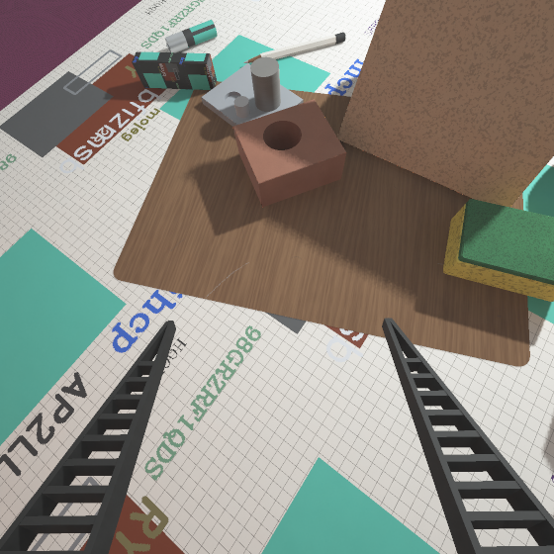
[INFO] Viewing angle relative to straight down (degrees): 21
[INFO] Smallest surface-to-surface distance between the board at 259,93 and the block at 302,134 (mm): 5
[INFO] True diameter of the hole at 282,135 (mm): 37
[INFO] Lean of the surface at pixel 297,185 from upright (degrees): 0
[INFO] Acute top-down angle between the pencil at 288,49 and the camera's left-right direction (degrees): 16
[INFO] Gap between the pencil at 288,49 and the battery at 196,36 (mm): 66
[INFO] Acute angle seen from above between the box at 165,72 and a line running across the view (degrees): 7
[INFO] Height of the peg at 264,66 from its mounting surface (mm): 40
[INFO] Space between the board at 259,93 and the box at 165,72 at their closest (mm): 6
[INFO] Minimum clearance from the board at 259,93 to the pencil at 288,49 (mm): 7
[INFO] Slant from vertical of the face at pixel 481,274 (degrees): 1
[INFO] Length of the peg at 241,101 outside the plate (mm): 14
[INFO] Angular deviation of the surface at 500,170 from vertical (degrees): 31
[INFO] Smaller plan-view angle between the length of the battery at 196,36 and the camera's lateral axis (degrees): 27
